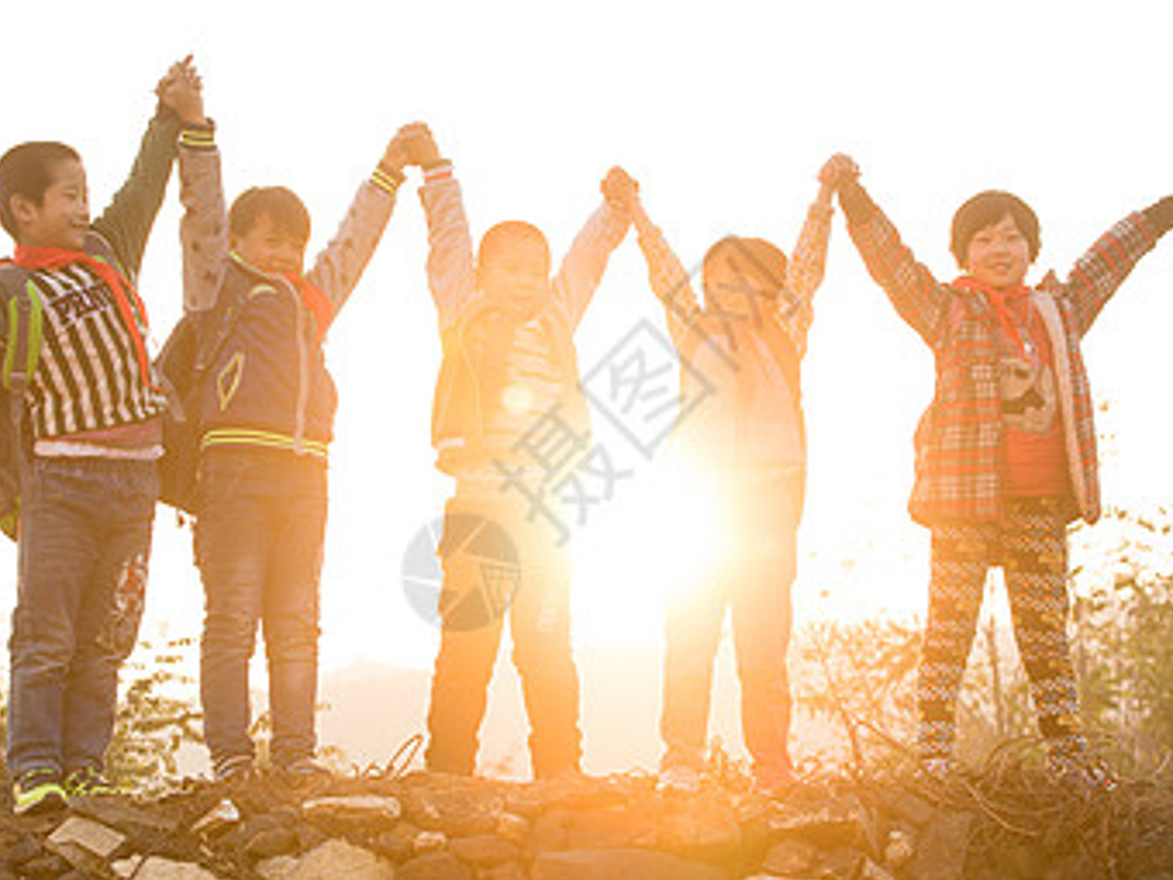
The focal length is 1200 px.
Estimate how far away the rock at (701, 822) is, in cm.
368.8
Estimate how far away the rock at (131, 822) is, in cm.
359.0
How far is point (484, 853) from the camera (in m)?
3.709
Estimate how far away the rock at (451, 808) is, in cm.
379.1
